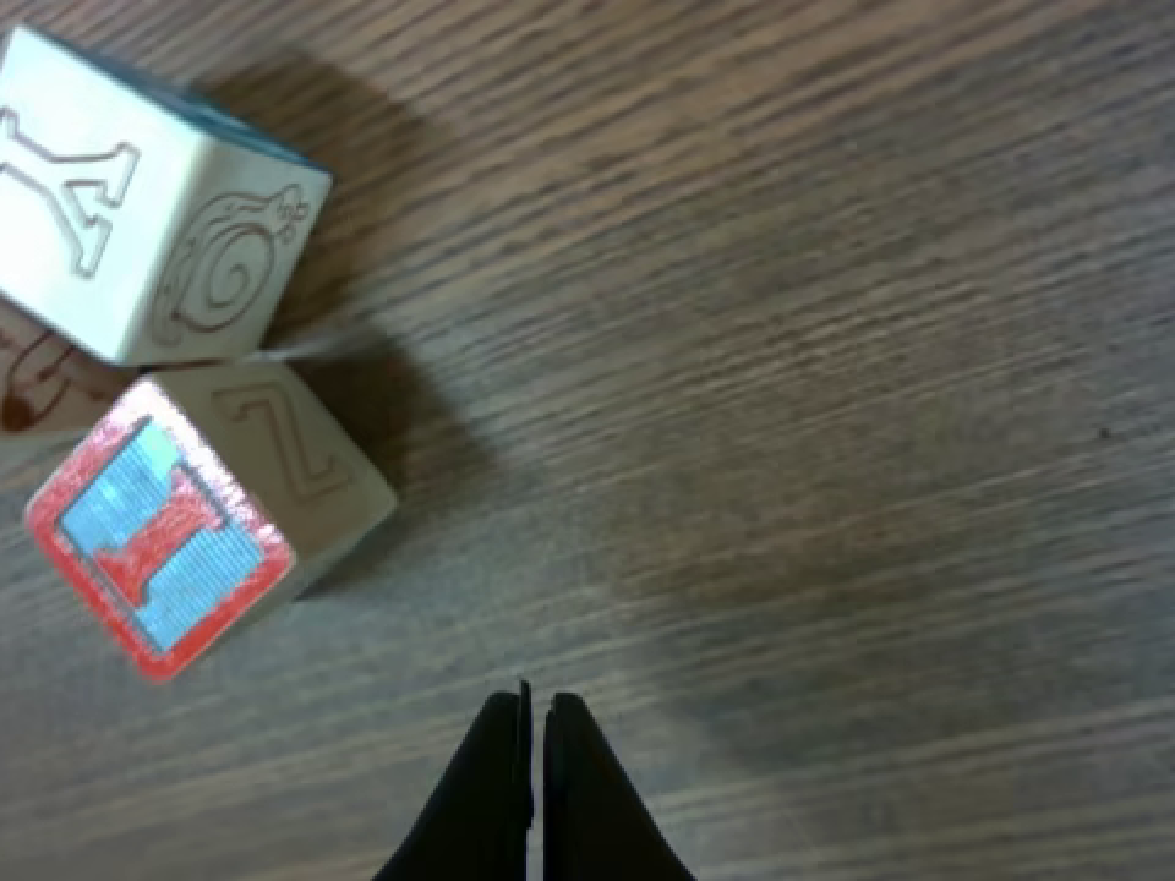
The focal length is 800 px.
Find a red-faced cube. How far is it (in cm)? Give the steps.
Pixel: (214, 493)
Edge pixels: (84, 596), (319, 404)
Size in pixels = √((319 − 84)² + (596 − 404)²) = 303 px
Real size ≈ 4.0 cm
Depth = focal length × real size ÷ size in pixels = 800 × 4.0 ÷ 303 = 10.6 cm
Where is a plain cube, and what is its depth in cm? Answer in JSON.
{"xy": [138, 209], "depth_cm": 9.1}
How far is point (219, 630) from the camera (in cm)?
10.2
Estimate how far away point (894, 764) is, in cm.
10.9
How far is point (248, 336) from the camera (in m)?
0.12
